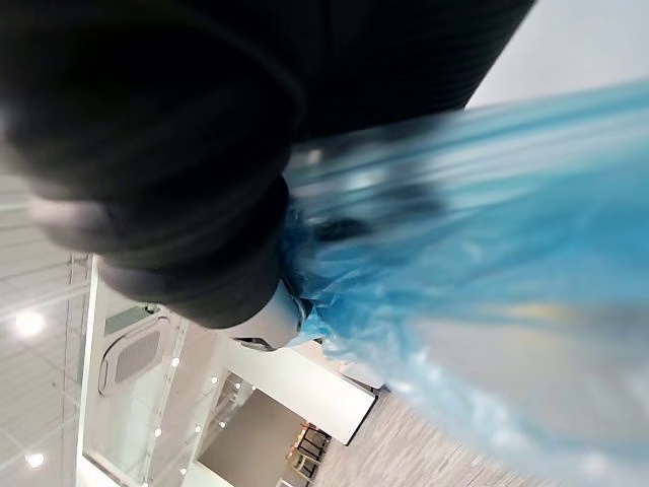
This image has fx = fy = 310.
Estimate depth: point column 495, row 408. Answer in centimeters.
23.3
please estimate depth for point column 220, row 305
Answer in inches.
3.3
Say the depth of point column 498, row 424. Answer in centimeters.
24.2
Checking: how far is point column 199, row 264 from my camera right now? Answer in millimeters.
68
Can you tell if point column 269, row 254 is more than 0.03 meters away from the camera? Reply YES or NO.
YES
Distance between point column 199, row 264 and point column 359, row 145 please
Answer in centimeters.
7.1
